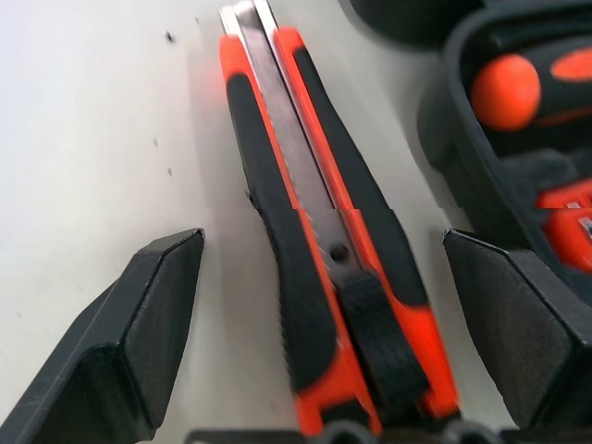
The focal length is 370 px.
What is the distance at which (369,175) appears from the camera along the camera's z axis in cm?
9.5

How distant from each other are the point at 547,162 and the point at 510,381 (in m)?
0.060

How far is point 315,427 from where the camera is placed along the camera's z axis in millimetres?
69

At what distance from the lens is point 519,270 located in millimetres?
72

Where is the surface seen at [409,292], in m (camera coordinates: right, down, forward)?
(0.027, 0.016, 0.085)

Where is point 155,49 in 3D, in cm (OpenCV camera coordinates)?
(-4.9, -6.2, 12.8)

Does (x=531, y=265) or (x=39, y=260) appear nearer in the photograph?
(x=531, y=265)

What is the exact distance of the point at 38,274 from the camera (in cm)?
9.8

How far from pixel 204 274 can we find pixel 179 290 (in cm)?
1.9

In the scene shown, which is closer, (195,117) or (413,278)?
(413,278)

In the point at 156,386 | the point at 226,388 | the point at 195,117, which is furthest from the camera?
the point at 195,117

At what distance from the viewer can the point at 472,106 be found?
0.108 metres

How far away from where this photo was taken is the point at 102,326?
6.2 cm

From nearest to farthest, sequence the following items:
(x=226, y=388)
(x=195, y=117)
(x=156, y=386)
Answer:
(x=156, y=386) → (x=226, y=388) → (x=195, y=117)

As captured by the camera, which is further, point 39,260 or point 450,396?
point 39,260

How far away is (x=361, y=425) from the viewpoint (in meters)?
0.069

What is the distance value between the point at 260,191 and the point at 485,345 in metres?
0.064

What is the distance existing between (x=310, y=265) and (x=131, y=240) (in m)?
0.054

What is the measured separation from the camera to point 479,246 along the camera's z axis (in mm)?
89

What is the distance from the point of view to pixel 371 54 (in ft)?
0.433

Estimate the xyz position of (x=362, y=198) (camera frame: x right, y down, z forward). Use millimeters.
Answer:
(17, -6, 92)

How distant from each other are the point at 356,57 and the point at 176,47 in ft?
0.212

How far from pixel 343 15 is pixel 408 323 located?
117 millimetres
